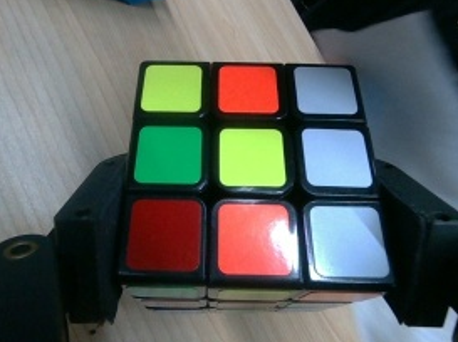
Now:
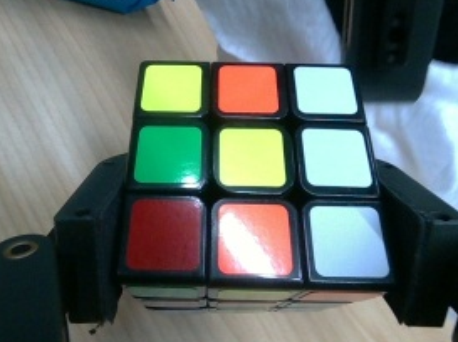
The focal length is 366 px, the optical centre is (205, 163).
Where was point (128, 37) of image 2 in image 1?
[133, 29]
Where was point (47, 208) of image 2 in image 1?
[47, 204]
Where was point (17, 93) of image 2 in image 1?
[20, 77]
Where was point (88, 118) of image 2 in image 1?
[90, 110]
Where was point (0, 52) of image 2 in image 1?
[4, 32]
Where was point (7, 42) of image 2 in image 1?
[11, 21]
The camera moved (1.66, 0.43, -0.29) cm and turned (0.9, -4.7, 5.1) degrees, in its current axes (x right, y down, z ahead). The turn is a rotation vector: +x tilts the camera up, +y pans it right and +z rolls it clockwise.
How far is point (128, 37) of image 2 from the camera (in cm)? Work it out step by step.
In image 1: (133, 29)
Lens distortion: small
With the camera's turn undone = (133, 29) rotated by (-0.9, 4.7, -5.1) degrees = (153, 43)
Disparity in x = 153 - 128 = 25 px
Pixels from centre = 153 - 205 = -52 px
Depth = (focal length · move right - pixels from centre · move ahead) / disparity = (366 · 1.66 - (-52) · (-0.29)) / 25 = (607.56 - 15.08) / 25 = 592.48 / 25 = 23.7 cm
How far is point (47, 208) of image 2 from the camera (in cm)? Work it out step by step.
In image 1: (47, 204)
Lens distortion: small
With the camera's turn undone = (47, 204) rotated by (-0.9, 4.7, -5.1) degrees = (85, 221)
Disparity in x = 85 - 47 = 38 px
Pixels from centre = 85 - 205 = -120 px
Depth = (focal length · move right - pixels from centre · move ahead) / disparity = (366 · 1.66 - (-120) · (-0.29)) / 38 = (607.56 - 34.8) / 38 = 572.76 / 38 = 15.1 cm
